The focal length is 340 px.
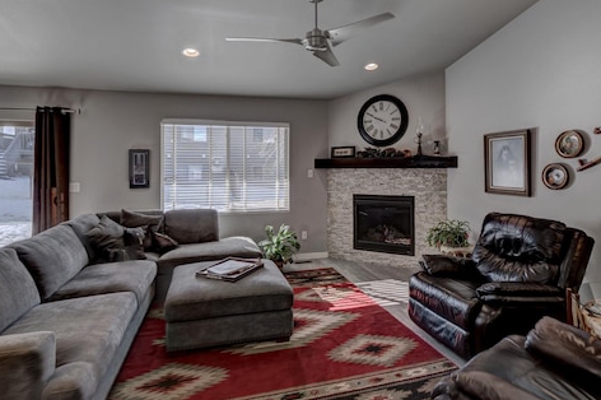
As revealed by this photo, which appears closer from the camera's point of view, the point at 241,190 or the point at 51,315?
the point at 51,315

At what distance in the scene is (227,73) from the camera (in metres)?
4.08

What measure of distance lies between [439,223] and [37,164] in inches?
203

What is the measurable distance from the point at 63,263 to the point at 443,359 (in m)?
2.99

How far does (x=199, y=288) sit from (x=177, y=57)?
2437 mm

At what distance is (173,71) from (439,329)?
12.5ft

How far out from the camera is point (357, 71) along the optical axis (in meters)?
4.21

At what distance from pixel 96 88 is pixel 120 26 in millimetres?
1908

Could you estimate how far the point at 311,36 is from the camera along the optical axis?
2336 mm

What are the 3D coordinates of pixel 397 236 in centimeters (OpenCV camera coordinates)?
(143, 51, 499)

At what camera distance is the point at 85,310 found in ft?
7.57

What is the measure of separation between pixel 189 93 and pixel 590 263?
4.97 metres

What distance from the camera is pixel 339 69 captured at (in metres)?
4.12

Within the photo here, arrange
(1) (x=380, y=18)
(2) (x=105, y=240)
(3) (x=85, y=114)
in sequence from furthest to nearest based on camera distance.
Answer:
(3) (x=85, y=114)
(2) (x=105, y=240)
(1) (x=380, y=18)

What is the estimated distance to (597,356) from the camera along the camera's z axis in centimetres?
148

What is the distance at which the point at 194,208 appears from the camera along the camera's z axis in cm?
464

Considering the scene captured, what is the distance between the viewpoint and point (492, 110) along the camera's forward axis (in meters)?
3.72

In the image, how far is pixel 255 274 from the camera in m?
2.99

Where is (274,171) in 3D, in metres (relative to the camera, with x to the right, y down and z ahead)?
(-0.39, -0.46, 5.26)

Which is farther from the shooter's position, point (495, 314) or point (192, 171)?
point (192, 171)

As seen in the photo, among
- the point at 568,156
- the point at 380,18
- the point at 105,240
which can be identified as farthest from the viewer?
the point at 105,240

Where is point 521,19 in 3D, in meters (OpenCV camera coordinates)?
(2.26, -1.84, 3.27)

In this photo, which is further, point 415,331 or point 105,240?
point 105,240
